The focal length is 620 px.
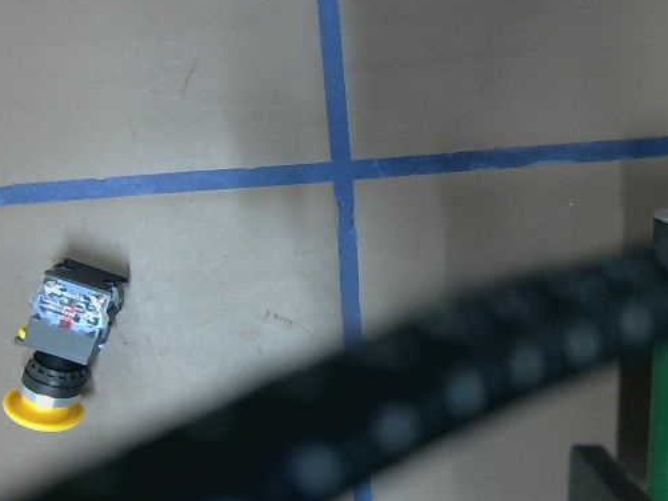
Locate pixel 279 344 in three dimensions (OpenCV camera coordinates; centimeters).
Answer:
(-2.9, 5.1, 33.4)

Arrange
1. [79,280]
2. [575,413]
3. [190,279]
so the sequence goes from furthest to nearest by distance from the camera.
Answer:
[575,413] > [190,279] > [79,280]

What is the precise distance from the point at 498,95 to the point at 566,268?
3.91 inches

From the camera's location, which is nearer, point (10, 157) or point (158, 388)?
point (10, 157)

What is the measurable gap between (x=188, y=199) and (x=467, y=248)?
146 millimetres

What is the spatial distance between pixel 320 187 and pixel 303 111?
0.127ft

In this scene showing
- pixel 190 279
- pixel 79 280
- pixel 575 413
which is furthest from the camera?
pixel 575 413

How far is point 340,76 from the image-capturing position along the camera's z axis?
301 mm

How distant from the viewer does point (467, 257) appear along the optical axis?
32.7cm

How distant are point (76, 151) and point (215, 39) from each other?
8.8cm

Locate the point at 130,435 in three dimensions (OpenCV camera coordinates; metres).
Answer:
(-0.113, 0.103, 0.344)

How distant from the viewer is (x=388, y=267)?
326 mm

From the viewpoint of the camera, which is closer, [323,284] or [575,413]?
[323,284]

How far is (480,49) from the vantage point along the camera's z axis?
11.87 inches

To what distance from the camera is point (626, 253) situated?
33.0 cm

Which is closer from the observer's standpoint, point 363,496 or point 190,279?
point 190,279

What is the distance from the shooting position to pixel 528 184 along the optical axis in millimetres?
319

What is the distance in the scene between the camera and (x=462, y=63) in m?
0.303

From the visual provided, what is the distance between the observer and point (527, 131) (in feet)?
1.025

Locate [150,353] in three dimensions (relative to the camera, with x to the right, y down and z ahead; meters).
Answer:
(-0.099, 0.056, 0.332)

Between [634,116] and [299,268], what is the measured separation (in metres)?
0.187

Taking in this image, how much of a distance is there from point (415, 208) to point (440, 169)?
2.3 centimetres

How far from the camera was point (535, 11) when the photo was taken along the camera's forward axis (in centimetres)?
29.8
